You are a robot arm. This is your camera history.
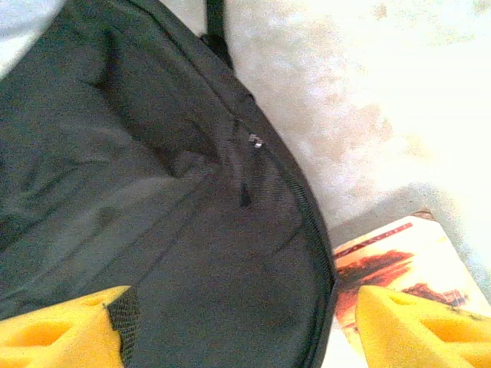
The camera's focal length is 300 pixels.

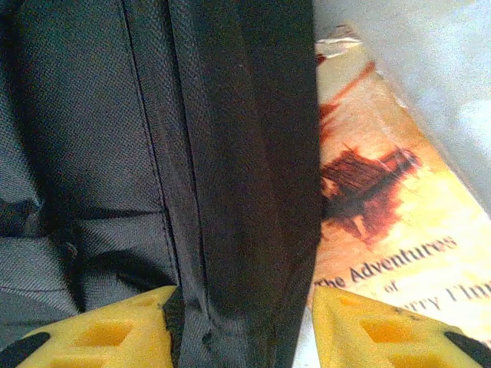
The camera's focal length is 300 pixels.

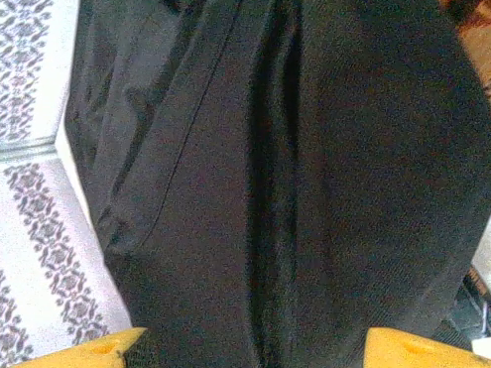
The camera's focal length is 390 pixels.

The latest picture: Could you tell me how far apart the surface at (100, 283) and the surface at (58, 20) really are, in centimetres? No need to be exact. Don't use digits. fifty-one centimetres
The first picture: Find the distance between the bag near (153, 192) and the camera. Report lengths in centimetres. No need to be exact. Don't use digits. twenty-three centimetres
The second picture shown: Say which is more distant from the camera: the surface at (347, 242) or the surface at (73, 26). the surface at (347, 242)
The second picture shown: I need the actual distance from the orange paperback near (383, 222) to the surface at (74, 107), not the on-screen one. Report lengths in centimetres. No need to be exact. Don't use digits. fifteen centimetres
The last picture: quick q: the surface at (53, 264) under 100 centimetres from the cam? yes
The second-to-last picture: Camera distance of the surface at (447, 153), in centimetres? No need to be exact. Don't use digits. fifteen centimetres
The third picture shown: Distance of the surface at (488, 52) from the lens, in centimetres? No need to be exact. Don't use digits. twenty centimetres
